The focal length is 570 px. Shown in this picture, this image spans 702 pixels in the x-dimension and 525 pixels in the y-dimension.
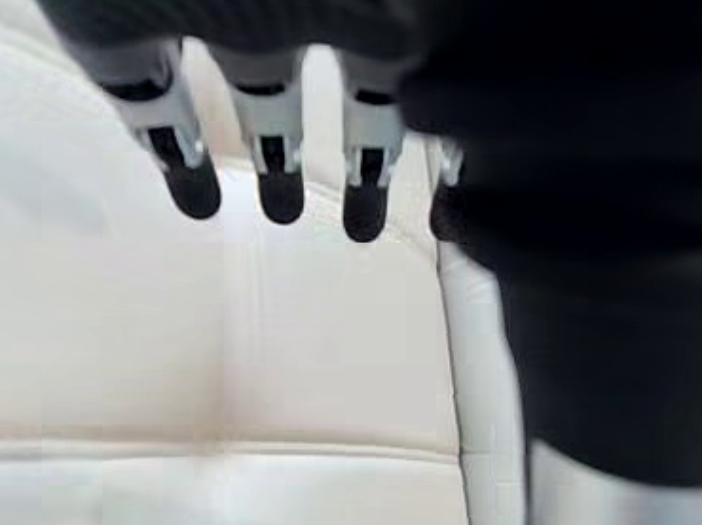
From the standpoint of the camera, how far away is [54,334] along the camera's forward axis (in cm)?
22.2

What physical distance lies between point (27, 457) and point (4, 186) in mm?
104

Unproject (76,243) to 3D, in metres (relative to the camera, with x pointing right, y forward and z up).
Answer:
(-0.113, 0.243, 0.007)

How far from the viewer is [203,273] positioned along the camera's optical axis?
0.961 ft

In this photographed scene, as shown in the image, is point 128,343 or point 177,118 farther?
point 128,343

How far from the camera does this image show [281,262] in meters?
0.339

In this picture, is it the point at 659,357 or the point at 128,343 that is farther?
the point at 128,343

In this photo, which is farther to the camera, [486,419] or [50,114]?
[486,419]

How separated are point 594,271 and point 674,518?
1.22 inches

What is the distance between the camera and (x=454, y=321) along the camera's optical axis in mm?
481

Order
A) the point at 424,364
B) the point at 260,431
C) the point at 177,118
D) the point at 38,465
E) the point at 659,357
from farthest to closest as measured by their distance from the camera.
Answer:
the point at 424,364, the point at 260,431, the point at 38,465, the point at 177,118, the point at 659,357

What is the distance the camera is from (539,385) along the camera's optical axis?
0.060 meters

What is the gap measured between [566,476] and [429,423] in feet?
1.176

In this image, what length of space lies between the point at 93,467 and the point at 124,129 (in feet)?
0.511

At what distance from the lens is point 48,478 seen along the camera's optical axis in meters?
0.199

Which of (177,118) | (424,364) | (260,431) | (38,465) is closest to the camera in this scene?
(177,118)

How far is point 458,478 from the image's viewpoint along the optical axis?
41.0 centimetres

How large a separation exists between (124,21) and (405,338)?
1.160ft

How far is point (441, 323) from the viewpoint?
0.461 m

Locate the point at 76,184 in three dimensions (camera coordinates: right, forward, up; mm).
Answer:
(-116, 253, 32)

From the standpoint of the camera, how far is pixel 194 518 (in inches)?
9.33

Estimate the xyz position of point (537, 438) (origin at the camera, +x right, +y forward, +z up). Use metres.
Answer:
(0.022, 0.064, -0.020)

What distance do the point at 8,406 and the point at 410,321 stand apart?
0.285 m
